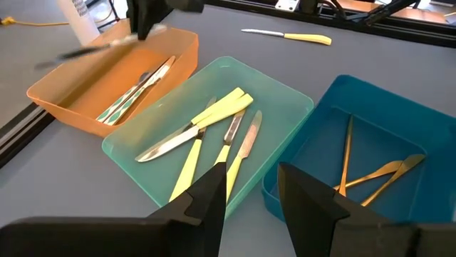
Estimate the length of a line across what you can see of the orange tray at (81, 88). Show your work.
Physical span ≈ 27.6 cm
Edges: (57, 118), (183, 30)
Span in pixels = √((183 - 57)² + (118 - 30)²) = 154 px
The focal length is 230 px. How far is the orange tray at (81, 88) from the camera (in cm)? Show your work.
Depth = focal length × physical span / span in pixels = 230 × 27.6 / 154 = 41.2 cm
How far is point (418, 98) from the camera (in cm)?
43.5
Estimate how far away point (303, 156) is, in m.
0.359
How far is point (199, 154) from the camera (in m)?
0.363
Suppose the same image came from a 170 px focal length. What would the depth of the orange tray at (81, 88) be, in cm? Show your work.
Depth = focal length × physical span / span in pixels = 170 × 27.6 / 154 = 30.5 cm
